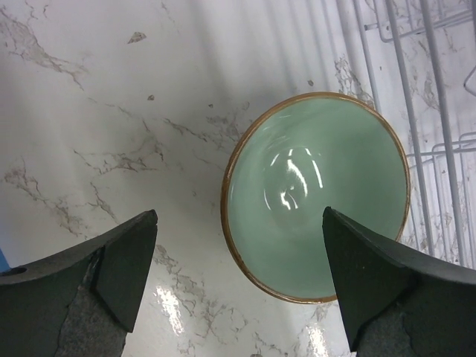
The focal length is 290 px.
In terms of the image's left and right, which way does the pale green bowl at pixel x=321, y=150 go to reach the dish rack at pixel x=440, y=228?
Answer:
Right.
In screen terms, is the pale green bowl at pixel x=321, y=150 up or down from the dish rack at pixel x=440, y=228?
Answer:
Up.
